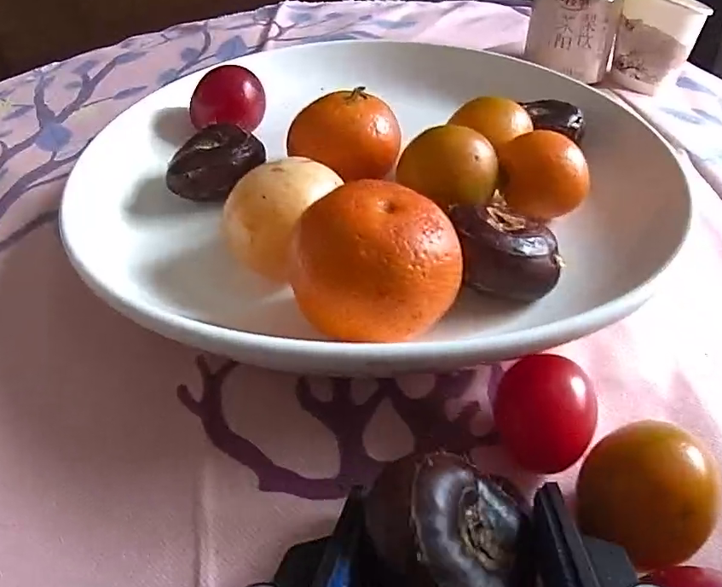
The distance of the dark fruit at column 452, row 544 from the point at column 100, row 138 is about 0.215 m.
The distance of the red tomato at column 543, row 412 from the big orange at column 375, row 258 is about 0.054 m.
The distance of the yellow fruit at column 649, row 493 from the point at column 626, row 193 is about 0.150 m.
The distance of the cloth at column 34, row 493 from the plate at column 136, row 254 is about 0.091 m.
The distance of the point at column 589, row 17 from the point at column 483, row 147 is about 0.223 m.
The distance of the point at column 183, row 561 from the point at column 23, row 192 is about 0.231 m.
